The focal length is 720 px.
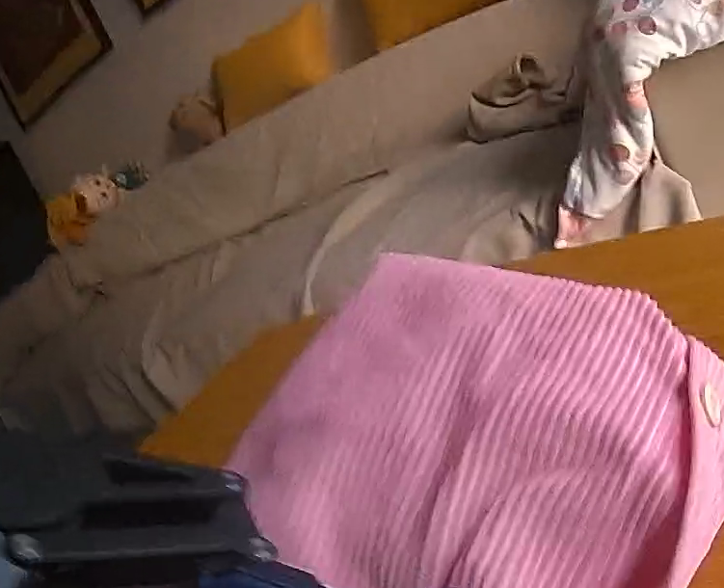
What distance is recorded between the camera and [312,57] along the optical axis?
1880 millimetres

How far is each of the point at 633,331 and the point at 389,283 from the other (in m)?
0.10

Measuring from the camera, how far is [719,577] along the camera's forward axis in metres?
0.18

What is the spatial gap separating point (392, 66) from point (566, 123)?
1.922 ft

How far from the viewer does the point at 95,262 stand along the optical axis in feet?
8.16

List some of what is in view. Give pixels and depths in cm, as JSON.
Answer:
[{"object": "floral-print garment", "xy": [707, 28], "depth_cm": 68.2}, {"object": "pink ribbed knit garment", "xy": [504, 442], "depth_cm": 18.9}]

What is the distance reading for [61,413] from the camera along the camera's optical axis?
6.060ft

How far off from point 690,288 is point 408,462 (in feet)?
0.74

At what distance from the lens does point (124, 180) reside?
2.46m

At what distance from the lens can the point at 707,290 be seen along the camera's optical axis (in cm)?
34.0

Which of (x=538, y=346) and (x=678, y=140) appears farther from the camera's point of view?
(x=678, y=140)

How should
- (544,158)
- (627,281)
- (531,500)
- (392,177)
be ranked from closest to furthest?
(531,500) → (627,281) → (544,158) → (392,177)

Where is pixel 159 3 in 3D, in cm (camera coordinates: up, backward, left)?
(95.7, -213.0, 65.6)

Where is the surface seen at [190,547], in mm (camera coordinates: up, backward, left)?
(-63, -173, 45)

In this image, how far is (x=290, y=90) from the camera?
6.286 ft

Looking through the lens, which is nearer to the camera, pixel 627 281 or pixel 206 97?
pixel 627 281

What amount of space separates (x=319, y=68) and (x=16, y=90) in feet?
4.96

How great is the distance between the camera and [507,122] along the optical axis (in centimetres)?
134.7
